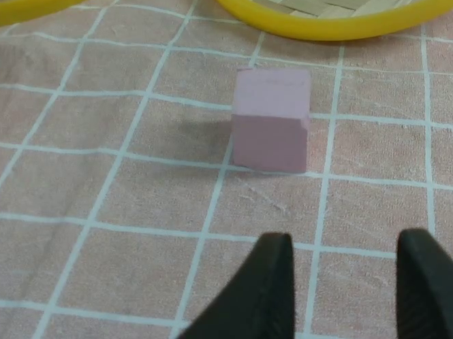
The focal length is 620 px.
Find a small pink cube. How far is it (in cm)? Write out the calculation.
Pixel: (274, 90)
Edges: (269, 171), (272, 69)
Size in the image = sqrt((272 - 269)^2 + (171 - 69)^2) = 102 px
True size: about 4.7 cm
Depth = focal length * true size / size in the image = 620 * 4.7 / 102 = 28.6 cm
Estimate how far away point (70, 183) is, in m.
0.28
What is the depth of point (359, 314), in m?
0.23
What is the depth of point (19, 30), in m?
0.36
